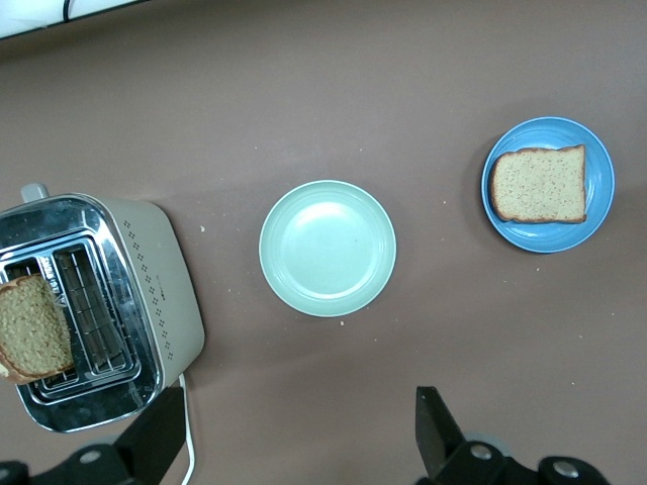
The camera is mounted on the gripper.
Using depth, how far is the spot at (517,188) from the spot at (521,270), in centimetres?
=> approximately 12.8 centimetres
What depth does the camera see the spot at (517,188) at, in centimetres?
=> approximately 56.9 centimetres
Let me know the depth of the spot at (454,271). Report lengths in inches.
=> approximately 23.6 inches
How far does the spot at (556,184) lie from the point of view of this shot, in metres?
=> approximately 0.571 metres
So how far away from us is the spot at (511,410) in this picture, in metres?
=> approximately 0.614 metres
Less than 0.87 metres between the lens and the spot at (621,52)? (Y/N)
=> Y
